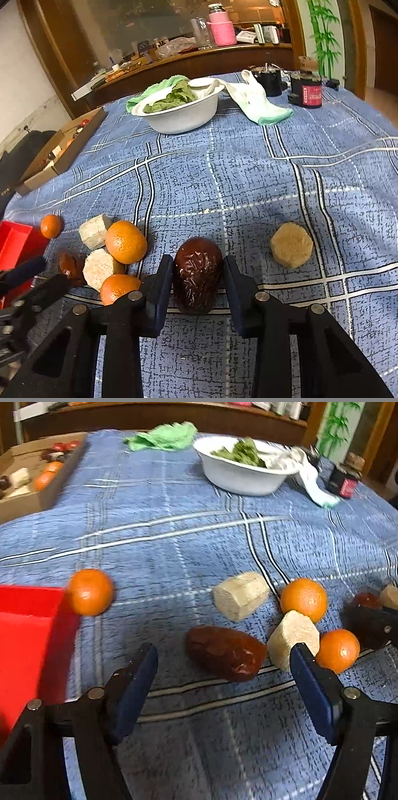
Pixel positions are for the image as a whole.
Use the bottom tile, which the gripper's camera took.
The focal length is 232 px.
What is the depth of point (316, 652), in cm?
13.6
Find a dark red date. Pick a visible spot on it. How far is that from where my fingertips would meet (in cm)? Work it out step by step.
Where the fingertips would meet: at (223, 645), depth ≈ 13.1 cm
Dark red date: at (227, 652), depth ≈ 12.1 cm
Forward = object depth - fingertip depth = 12.1 - 13.1 = -1.0 cm
Right of the fingertips ≈ 0.2 cm
Down from the fingertips ≈ 0.2 cm
Distance = sqrt(forward^2 + right^2 + down^2) = sqrt((-1.0)^2 + 0.2^2 + 0.2^2) = 1.0 cm
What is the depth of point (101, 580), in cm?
14.1
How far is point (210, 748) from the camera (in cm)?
10.3
